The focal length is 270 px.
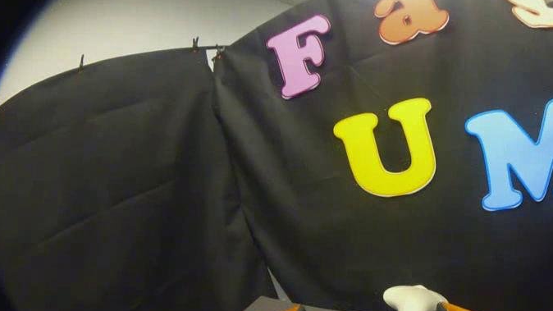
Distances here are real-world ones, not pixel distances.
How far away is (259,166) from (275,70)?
395mm

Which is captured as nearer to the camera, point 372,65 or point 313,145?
point 372,65

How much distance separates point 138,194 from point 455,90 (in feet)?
3.289

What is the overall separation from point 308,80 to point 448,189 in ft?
1.896

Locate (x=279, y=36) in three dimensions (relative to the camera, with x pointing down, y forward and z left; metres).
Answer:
(-0.501, 0.914, 0.026)

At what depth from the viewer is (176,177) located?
91.7 centimetres

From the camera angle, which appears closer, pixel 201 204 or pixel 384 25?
pixel 384 25

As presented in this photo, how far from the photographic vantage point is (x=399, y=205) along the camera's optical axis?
2.256ft

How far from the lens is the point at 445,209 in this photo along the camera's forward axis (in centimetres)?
59.8

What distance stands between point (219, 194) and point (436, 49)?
0.894m

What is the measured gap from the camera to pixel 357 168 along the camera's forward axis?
0.768 metres

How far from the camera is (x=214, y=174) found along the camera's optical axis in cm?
100.2

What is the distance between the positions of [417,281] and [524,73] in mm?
760

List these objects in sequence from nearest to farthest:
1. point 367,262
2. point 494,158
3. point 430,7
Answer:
point 494,158 → point 430,7 → point 367,262

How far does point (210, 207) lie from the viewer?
959mm

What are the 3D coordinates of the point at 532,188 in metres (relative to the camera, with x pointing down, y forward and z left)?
(0.068, 0.427, -0.604)

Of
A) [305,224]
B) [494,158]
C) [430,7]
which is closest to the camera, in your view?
[494,158]

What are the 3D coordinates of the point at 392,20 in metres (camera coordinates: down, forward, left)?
(-0.487, 0.673, -0.300)

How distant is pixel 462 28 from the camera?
0.533m

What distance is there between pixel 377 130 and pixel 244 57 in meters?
0.631

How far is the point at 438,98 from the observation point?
1.985 feet

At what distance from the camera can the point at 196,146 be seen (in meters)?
0.994

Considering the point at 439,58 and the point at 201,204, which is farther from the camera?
the point at 201,204
